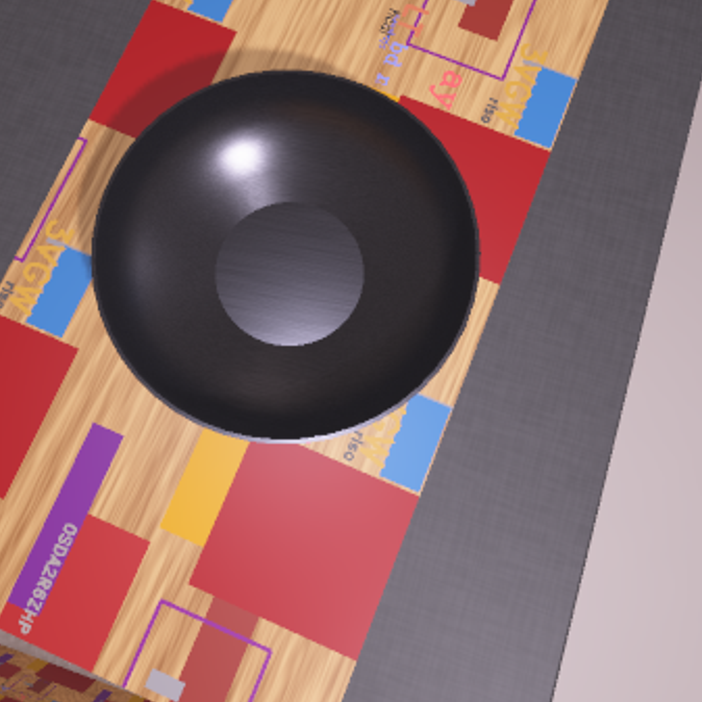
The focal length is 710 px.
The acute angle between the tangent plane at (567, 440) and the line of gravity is 90°.
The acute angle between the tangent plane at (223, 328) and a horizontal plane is 24°.
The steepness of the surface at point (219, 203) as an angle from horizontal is 26°.
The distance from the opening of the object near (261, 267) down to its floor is 4.7 centimeters.
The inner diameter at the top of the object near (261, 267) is 17.4 centimeters.
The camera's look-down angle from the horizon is 81°.
